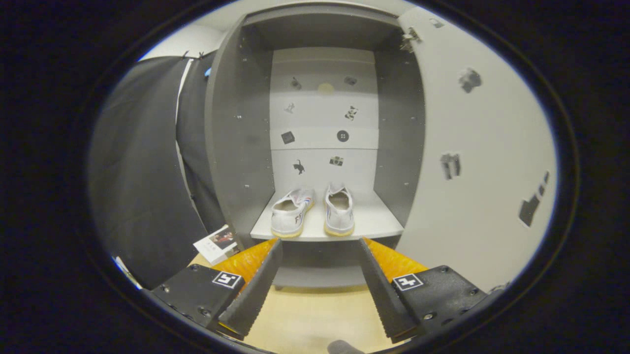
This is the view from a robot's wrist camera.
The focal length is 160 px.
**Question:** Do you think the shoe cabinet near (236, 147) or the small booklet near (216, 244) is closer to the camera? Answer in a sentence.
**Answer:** The shoe cabinet sits closer.

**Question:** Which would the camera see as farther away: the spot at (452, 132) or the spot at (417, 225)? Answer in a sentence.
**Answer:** I think the spot at (417, 225).

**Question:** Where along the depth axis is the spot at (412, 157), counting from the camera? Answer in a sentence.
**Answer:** The spot at (412, 157) sits about 28.8cm away.

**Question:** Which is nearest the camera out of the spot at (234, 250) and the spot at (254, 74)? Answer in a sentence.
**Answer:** That would be the spot at (254, 74).

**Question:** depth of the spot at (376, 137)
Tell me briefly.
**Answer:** Roughly 48.6cm.

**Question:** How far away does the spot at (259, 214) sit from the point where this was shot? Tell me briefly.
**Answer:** About 38.4cm from the camera.

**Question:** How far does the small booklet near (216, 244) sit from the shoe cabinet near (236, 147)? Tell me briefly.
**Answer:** Roughly 48.8cm.

